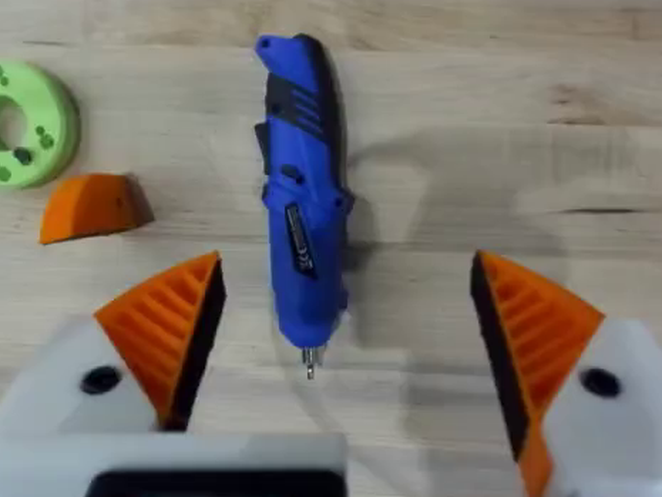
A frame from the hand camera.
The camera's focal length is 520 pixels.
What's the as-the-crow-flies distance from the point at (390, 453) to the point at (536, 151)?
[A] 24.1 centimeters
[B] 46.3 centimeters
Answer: A
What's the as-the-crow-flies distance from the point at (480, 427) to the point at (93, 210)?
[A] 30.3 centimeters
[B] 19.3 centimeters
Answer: A
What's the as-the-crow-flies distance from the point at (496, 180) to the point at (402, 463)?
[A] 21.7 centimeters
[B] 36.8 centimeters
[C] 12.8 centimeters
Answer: A
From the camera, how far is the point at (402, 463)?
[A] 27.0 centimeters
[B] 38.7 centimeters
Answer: B
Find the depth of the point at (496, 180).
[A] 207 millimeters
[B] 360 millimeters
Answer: B
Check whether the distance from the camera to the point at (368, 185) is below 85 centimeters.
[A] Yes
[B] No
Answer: A
